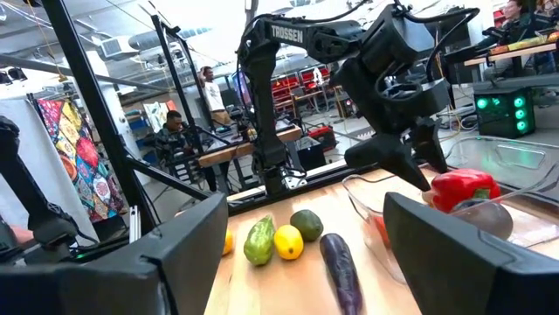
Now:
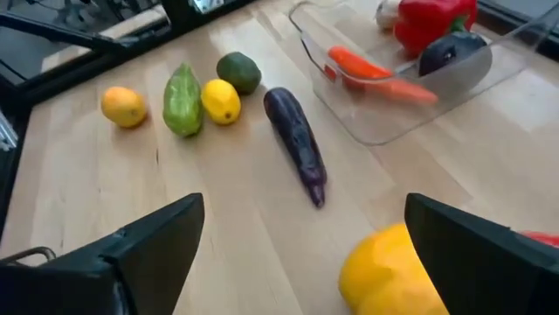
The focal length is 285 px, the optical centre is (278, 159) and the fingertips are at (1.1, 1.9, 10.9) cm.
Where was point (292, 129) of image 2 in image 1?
[336, 260]
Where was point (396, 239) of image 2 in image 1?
out of view
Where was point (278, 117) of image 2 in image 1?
[327, 251]
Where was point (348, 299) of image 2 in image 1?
out of view
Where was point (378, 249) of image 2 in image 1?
out of view
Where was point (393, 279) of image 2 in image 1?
out of view
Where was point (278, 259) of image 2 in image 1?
out of view
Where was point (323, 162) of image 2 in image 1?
[363, 292]
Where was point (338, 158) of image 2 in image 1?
[377, 293]
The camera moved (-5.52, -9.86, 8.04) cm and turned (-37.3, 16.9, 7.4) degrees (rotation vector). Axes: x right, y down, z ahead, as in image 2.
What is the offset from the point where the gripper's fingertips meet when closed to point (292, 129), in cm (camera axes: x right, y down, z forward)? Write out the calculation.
Match in image 1: (336, 260)
Lens distortion: small
With the camera's turn undone = (336, 260) rotated by (37.3, -16.9, -7.4) degrees = (248, 64)
Shift in y = 64 - 129 = -65 px
Pixels from centre = 64 - 159 = -95 px
Depth = (focal length · move down - pixels from centre · move ahead) / shift = (285 · (-9.86) - (-95) · 8.04) / (-65) = (-2810.1 - (-763.8)) / (-65) = -2046.3 / (-65) = 31.5 cm
Right of the camera = (x - centre x) · depth / focal length = (292 - 278) · 31.5 / 285 = 1.5 cm
Down from the camera = (y - centre y) · depth / focal length = (129 - 159) · 31.5 / 285 = -3.3 cm
Offset = (right, down, depth) - fingertips = (1.5, -3.3, 31.5) - (1.1, 1.9, 10.9) = (0.4, -5.2, 20.6) cm
Between the fingers? no
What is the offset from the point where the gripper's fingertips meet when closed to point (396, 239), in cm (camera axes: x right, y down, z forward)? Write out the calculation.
Match in image 1: out of view, so can't triangulate
Estimated depth ≈ 19.9 cm
Right of the camera = (x - centre x) · depth / focal length = (396 - 278) · 19.9 / 285 = 8.2 cm
Down from the camera = (y - centre y) · depth / focal length = (239 - 159) · 19.9 / 285 = 5.6 cm
Offset = (right, down, depth) - fingertips = (8.2, 5.6, 19.9) - (1.1, 1.9, 10.9) = (7.1, 3.7, 9.0) cm
Between the fingers? no
